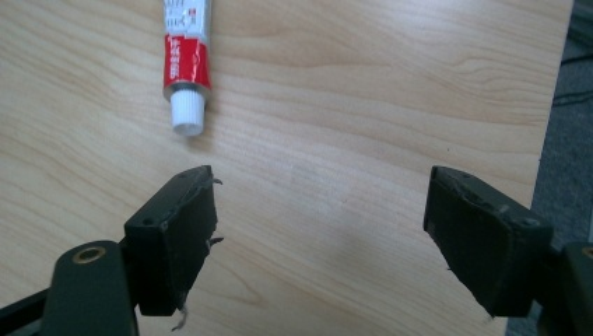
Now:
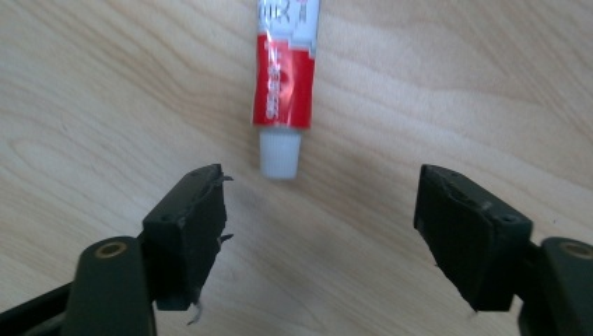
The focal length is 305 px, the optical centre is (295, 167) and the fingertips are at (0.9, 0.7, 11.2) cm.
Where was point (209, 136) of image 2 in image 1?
[138, 124]
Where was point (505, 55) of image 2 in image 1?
[351, 41]
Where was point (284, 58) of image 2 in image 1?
[181, 44]
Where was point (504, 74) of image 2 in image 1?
[356, 51]
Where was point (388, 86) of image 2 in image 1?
[273, 70]
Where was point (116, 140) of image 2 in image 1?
[58, 137]
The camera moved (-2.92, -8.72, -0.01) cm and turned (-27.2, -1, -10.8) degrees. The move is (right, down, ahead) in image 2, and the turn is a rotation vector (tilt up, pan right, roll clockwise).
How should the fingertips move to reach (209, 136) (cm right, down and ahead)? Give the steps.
Match in image 1: (138, 124)
Lens distortion: small
With the camera's turn undone = (138, 124) rotated by (27.2, 1, 10.8) degrees = (137, -85)
Parallax in y = -85 - 136 = -221 px
Pixels from centre = -85 - 167 = -252 px
Depth = (focal length · move down - pixels from centre · move ahead) / parallax = (305 · (-8.72) - (-252) · (-0.01)) / (-221) = (-2659.6 - 2.52) / (-221) = -2662.12 / (-221) = 12.0 cm
Right of the camera = (x - centre x) · depth / focal length = (209 - 295) · 12.0 / 305 = -3.4 cm
Down from the camera = (y - centre y) · depth / focal length = (136 - 167) · 12.0 / 305 = -1.2 cm
From the fingertips = (right, down, depth) - fingertips = (-3.4, -1.2, 12.0) - (0.9, 0.7, 11.2) = (-4.3, -1.9, 0.8) cm
Is that point where the fingertips would close? maybe
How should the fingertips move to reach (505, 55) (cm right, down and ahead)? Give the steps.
Match in image 1: (351, 41)
Lens distortion: small
With the camera's turn undone = (351, 41) rotated by (27.2, 1, 10.8) degrees = (430, -170)
Parallax in y = -170 - 55 = -225 px
Pixels from centre = -170 - 167 = -337 px
Depth = (focal length · move down - pixels from centre · move ahead) / parallax = (305 · (-8.72) - (-337) · (-0.01)) / (-225) = (-2659.6 - 3.37) / (-225) = -2662.97 / (-225) = 11.8 cm
Right of the camera = (x - centre x) · depth / focal length = (505 - 295) · 11.8 / 305 = 8.1 cm
Down from the camera = (y - centre y) · depth / focal length = (55 - 167) · 11.8 / 305 = -4.3 cm
From the fingertips = (right, down, depth) - fingertips = (8.1, -4.3, 11.8) - (0.9, 0.7, 11.2) = (7.2, -5.0, 0.6) cm
Is that point where the fingertips would close? no
